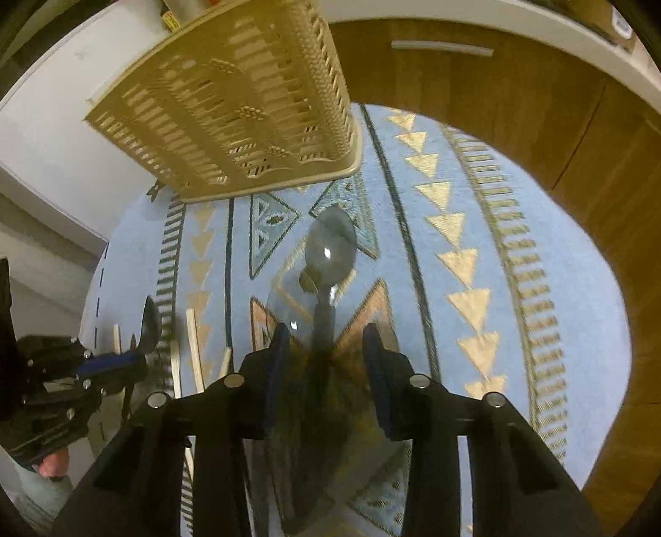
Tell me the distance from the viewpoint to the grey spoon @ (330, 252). 0.169 m.
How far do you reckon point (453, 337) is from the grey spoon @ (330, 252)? 0.093 m.
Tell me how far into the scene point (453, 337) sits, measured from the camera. 0.137 m.
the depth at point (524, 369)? 0.117 m.
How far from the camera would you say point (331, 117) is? 0.140 m.
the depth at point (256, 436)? 0.060 m.
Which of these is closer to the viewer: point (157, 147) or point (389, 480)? Point (389, 480).
